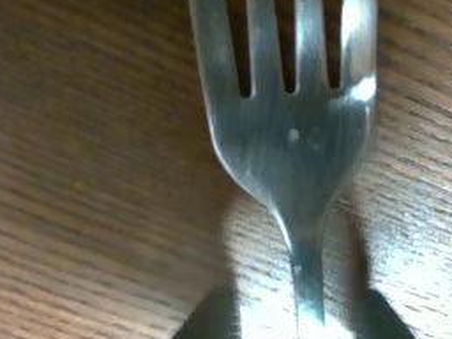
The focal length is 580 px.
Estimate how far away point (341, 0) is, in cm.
8.3
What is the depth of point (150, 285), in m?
0.095
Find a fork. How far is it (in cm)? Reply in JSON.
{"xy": [292, 136], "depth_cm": 8.7}
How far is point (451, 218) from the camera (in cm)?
9.5
